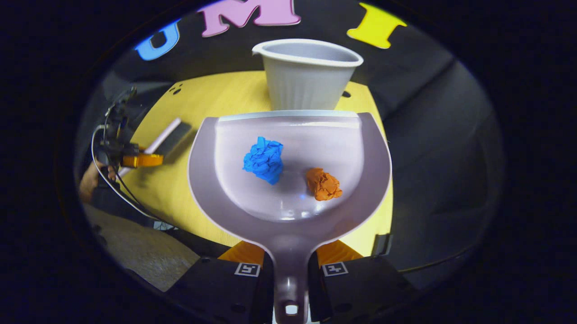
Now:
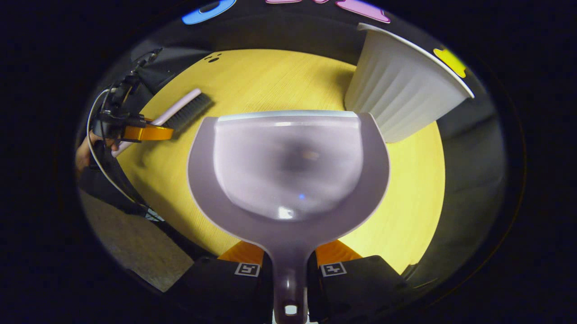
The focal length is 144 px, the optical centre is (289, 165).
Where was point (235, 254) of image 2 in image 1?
on the gripper
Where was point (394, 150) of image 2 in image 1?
hidden
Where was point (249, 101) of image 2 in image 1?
hidden
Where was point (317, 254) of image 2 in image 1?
on the gripper
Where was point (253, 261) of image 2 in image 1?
on the gripper
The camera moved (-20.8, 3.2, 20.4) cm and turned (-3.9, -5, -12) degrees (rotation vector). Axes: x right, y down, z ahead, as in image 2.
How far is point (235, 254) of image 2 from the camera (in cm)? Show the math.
In image 1: it moves with the camera, so can't triangulate
Depth by eye ~ 8.2 cm
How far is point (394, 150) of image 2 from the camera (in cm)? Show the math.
In image 1: hidden, so can't triangulate
Depth by eye ~ 22.8 cm
